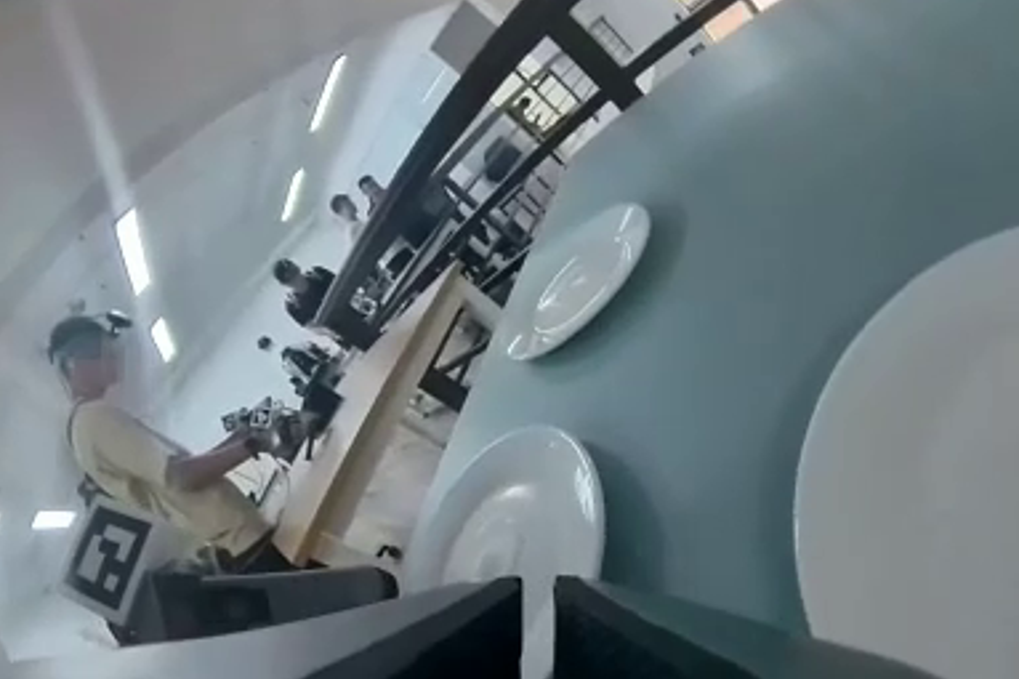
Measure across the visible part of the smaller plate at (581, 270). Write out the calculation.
Actual size ≈ 14.3 cm
Edge pixels: (512, 339), (642, 209)
Size in the image = √((642 − 512)² + (339 − 209)²) = 184 px
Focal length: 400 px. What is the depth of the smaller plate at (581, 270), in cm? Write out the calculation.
Depth = focal length × actual size / size in the image = 400 × 14.3 / 184 = 31.1 cm
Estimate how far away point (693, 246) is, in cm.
22.4
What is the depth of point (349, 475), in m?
0.733
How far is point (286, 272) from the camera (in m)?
2.760
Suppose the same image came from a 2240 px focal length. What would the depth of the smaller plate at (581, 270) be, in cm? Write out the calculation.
Depth = focal length × actual size / size in the image = 2240 × 14.3 / 184 = 174.1 cm
